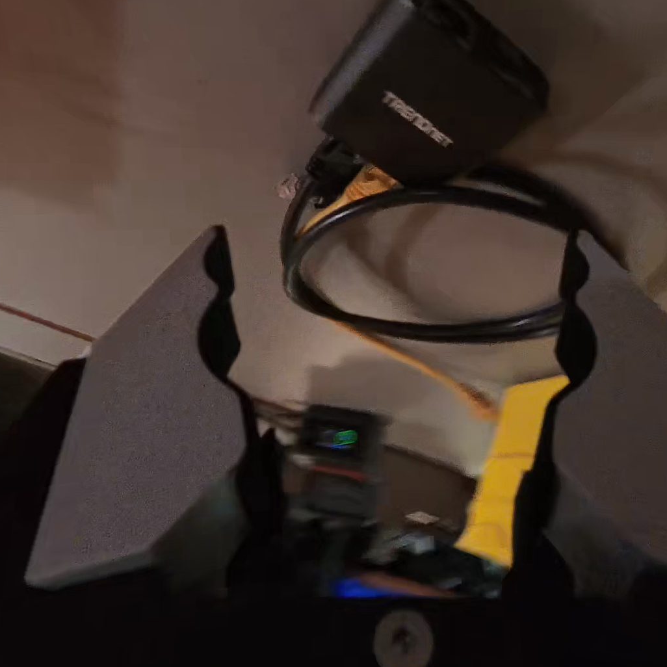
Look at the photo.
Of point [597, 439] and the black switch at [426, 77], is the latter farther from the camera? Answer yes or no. yes
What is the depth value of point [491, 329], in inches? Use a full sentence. The z-distance from the camera to point [491, 329] is 10.9 in.
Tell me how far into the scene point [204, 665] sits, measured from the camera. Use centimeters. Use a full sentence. Point [204, 665] has a depth from the camera of 5.3 cm.
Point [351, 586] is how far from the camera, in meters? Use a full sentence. In this image, the depth of point [351, 586] is roughly 1.878 m.
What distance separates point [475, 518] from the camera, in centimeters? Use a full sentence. Looking through the camera, point [475, 518] is about 30.6 cm away.
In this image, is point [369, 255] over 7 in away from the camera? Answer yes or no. yes
